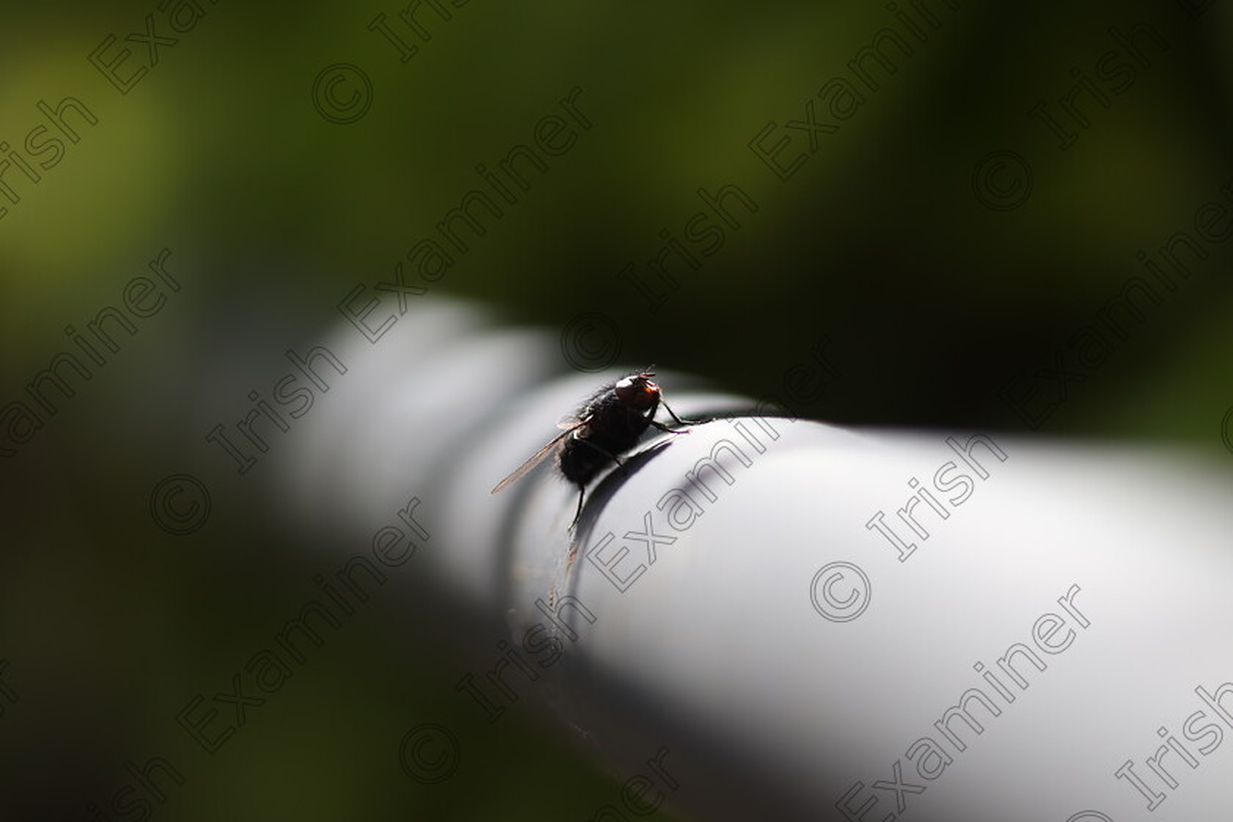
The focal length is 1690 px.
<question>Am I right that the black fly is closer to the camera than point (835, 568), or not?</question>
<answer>No</answer>
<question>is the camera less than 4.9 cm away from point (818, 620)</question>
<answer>No</answer>
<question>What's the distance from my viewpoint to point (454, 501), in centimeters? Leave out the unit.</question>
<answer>9.7</answer>
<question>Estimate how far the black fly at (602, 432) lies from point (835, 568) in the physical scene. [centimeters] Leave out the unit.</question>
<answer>2.9</answer>
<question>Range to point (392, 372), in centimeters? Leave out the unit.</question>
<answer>11.4</answer>
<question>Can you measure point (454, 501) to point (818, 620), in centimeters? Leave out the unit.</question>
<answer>3.6</answer>
